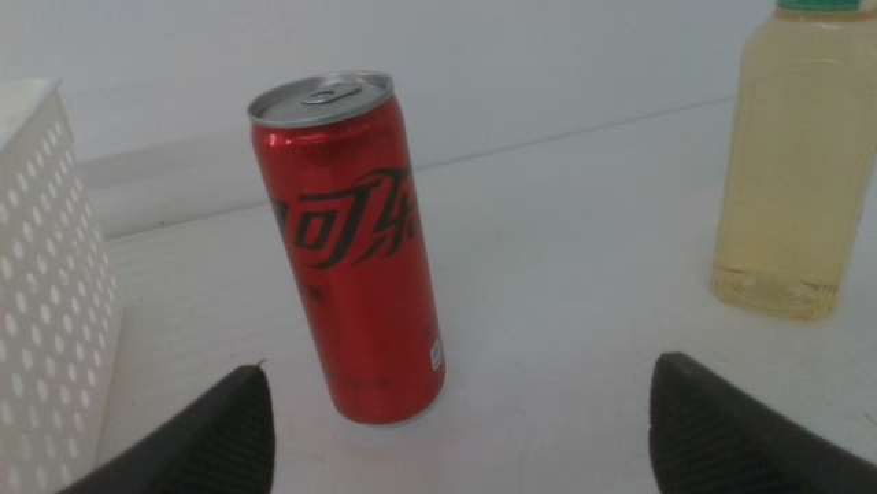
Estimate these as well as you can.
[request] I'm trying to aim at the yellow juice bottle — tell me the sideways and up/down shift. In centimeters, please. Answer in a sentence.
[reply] Move 15.4 cm to the right and 0.7 cm up.
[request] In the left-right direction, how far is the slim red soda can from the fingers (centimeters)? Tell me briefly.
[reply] Maybe 3.5 cm to the left.
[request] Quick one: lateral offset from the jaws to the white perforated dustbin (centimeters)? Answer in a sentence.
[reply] It's 17.1 cm to the left.
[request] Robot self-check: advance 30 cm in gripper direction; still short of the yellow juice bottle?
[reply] no
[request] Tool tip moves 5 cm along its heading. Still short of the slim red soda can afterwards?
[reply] yes
